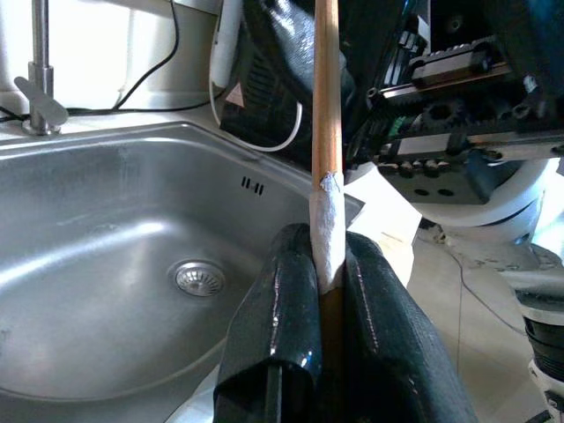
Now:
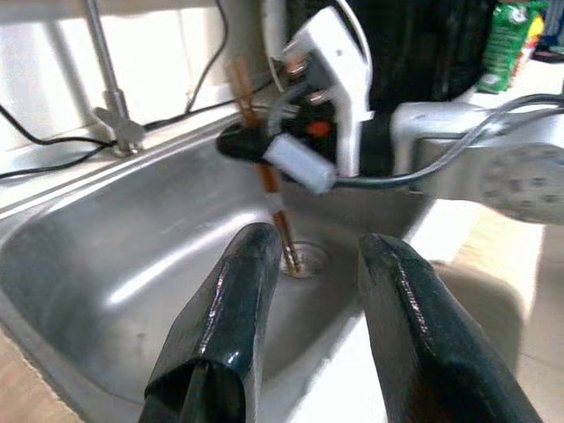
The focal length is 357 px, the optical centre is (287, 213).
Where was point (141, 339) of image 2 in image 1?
[5, 336]
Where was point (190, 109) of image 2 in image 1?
[120, 107]
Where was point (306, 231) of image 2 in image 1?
[211, 251]
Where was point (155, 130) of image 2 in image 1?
[76, 117]
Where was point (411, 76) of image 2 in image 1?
hidden
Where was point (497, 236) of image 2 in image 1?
hidden
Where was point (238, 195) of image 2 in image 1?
[149, 202]
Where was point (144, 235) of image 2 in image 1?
[37, 223]
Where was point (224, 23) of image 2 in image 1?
[174, 36]
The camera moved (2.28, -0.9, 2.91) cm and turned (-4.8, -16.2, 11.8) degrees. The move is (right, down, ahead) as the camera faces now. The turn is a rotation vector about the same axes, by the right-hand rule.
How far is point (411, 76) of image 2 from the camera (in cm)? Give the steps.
Match in image 1: hidden, so can't triangulate
Depth ≈ 52.0 cm
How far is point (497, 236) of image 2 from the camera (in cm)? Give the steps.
Match in image 1: hidden, so can't triangulate
Depth ≈ 30.4 cm
